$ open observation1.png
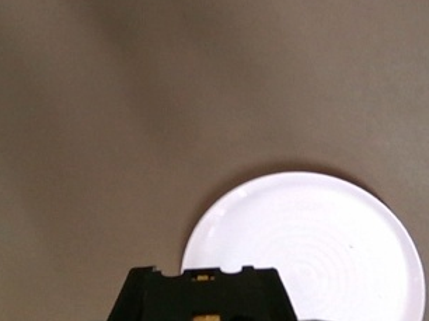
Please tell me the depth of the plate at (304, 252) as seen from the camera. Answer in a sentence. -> The camera depth at the plate at (304, 252) is 16.8 inches.
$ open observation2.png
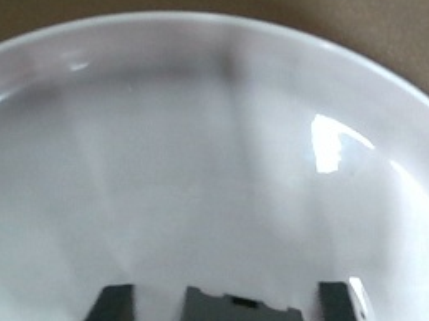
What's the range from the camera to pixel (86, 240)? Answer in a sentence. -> Looking through the camera, pixel (86, 240) is about 6.0 inches away.
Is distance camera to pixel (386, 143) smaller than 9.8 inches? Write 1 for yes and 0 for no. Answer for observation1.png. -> 0
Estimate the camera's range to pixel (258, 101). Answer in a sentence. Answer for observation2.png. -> Pixel (258, 101) is at a depth of 5.6 inches.
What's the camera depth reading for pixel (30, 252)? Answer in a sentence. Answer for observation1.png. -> Pixel (30, 252) is at a depth of 18.7 inches.
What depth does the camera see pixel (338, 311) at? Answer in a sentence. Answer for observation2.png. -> Pixel (338, 311) sits 5.6 inches from the camera.
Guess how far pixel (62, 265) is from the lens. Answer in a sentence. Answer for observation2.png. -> The distance between the lens and pixel (62, 265) is 6.0 inches.
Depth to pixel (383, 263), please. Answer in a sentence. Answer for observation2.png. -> The distance between the lens and pixel (383, 263) is 6.0 inches.
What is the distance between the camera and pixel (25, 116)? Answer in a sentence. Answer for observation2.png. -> From where the picture was taken, pixel (25, 116) is about 5.6 inches away.
